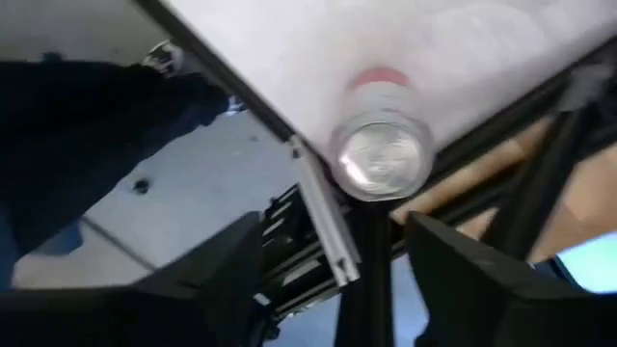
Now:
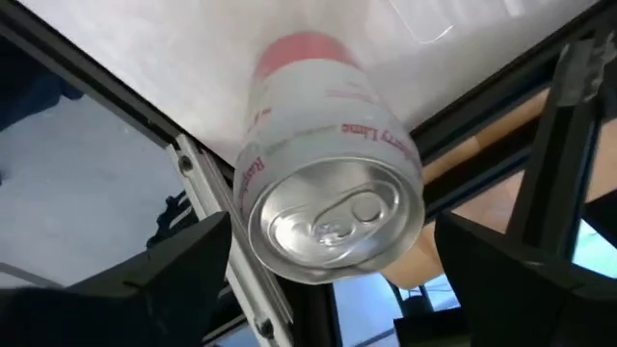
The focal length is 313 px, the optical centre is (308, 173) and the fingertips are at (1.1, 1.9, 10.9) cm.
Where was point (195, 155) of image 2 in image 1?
[302, 149]
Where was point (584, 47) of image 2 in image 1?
[589, 70]
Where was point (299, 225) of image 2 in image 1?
[361, 161]
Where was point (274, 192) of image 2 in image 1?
[349, 139]
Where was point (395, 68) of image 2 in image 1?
[444, 95]
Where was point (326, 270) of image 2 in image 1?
[374, 195]
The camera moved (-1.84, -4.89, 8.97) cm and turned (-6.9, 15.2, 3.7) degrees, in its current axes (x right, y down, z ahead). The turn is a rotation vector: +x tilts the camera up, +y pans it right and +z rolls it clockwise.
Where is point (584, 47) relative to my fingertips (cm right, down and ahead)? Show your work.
Same point in image 1: (589, 70)
Lens distortion: small
With the camera's turn undone = (589, 70) rotated by (6.9, -15.2, -3.7) degrees = (467, 35)
Disparity in x = 467 − 584 = -117 px
Pixels from centre = 467 − 308 = 159 px
Depth = (focal length × move right − pixels from centre × move ahead) / disparity = (313 × (-1.84) − 159 × 8.97) / (-117) = (-575.92 − 1426.23) / (-117) = -2002.15 / (-117) = 17.1 cm
Right of the camera ≈ 15.3 cm
Down from the camera ≈ -7.0 cm
Offset = (right, down, depth) − fingertips = (15.3, -7.0, 17.1) − (1.1, 1.9, 10.9) = (14.2, -8.9, 6.2) cm
Between the fingers? no
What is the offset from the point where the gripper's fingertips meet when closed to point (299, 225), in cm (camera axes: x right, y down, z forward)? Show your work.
Same point in image 1: (361, 161)
Lens distortion: small
With the camera's turn undone = (361, 161) rotated by (6.9, -15.2, -3.7) degrees = (275, 122)
Disparity in y = 122 − 225 = -103 px
Pixels from centre = 122 − 173 = -51 px
Depth = (focal length × move down − pixels from centre × move ahead) / disparity = (313 × (-4.89) − (-51) × 8.97) / (-103) = (-1530.57 − (-457.47)) / (-103) = -1073.1 / (-103) = 10.4 cm
Right of the camera = (x − centre x) × depth / focal length = (299 − 308) × 10.4 / 313 = -0.3 cm
Down from the camera = (y − centre y) × depth / focal length = (225 − 173) × 10.4 / 313 = 1.7 cm
Offset = (right, down, depth) − fingertips = (-0.3, 1.7, 10.4) − (1.1, 1.9, 10.9) = (-1.4, -0.2, -0.5) cm
Between the fingers? yes
